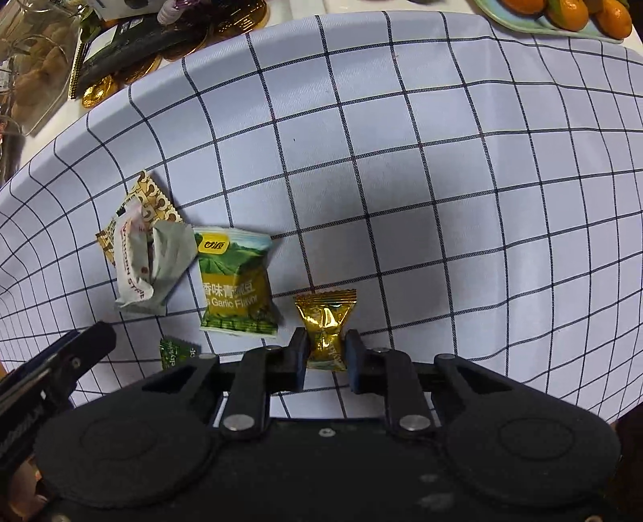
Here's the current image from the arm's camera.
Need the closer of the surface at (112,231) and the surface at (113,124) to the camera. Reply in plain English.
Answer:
That's the surface at (113,124).
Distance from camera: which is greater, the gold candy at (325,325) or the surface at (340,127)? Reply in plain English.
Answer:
The surface at (340,127) is further away.
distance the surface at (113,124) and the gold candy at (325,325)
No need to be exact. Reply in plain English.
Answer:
I get 184 mm.
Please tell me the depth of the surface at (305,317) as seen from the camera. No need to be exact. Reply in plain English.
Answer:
Roughly 136 mm.
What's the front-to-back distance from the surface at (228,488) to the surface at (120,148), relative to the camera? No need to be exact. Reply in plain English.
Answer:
The surface at (120,148) sits 126 mm further back.
